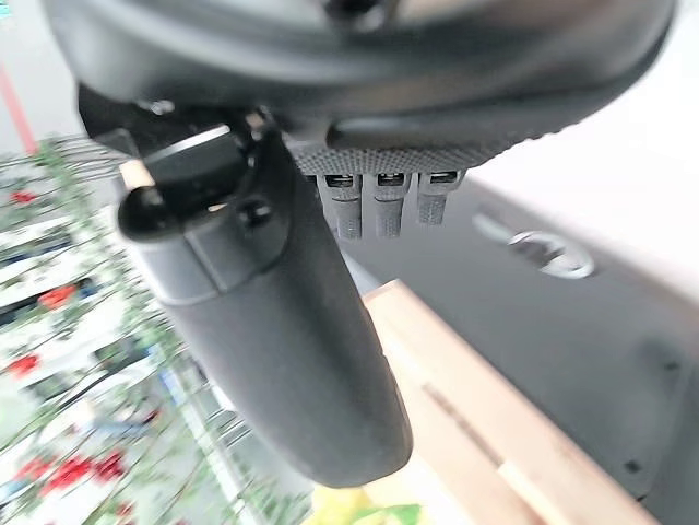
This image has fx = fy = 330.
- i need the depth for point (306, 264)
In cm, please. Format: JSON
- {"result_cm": 6.6}
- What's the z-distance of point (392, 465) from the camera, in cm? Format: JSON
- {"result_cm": 10.2}
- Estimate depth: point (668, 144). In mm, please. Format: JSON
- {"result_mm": 452}
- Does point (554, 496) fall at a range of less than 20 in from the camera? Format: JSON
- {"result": true}
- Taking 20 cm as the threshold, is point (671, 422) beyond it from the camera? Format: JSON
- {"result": true}
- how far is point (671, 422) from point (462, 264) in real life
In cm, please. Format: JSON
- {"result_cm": 30.4}
